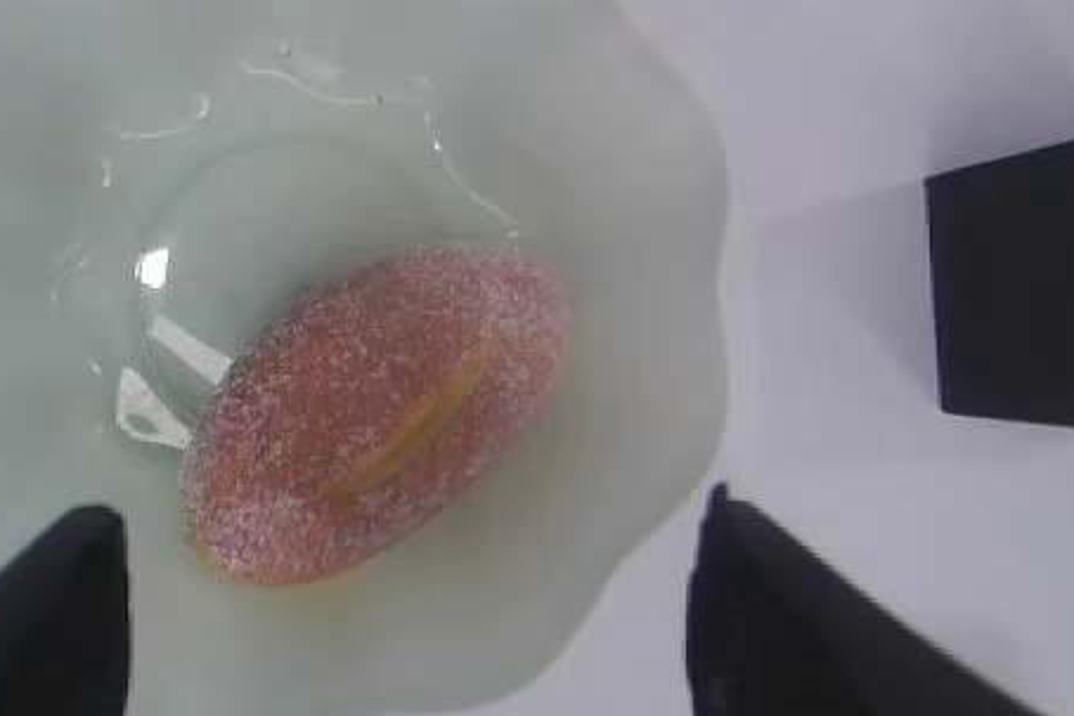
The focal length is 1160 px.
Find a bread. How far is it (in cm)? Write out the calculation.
Position in the image: (372, 402)
Edges: (211, 563), (521, 254)
Apparent size = sqrt((521 - 211)^2 + (563 - 254)^2) = 438 px
Physical size ≈ 11.1 cm
Distance from the camera = focal length * physical size / apparent size = 1160 * 11.1 / 438 = 29.4 cm
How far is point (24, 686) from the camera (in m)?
0.09
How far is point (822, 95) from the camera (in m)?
0.34
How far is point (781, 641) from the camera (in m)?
0.10
